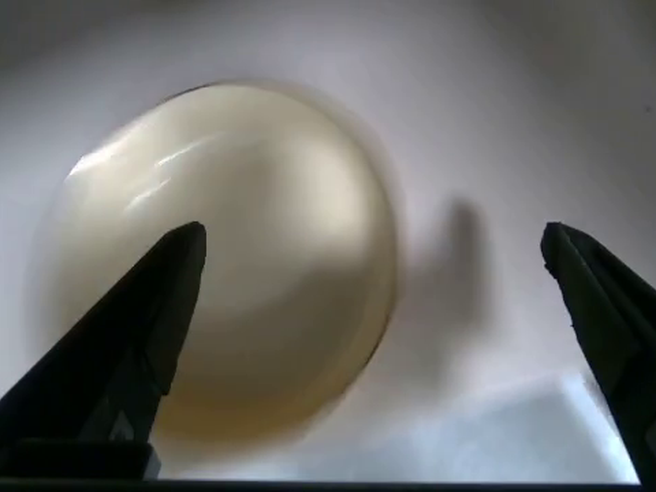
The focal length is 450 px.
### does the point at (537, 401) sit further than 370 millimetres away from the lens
no

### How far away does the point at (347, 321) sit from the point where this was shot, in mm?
174 millimetres

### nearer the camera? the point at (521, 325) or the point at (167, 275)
the point at (167, 275)

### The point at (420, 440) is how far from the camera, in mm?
161 millimetres

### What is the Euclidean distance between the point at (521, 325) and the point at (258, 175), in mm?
114 millimetres

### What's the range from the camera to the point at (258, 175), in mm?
180 millimetres

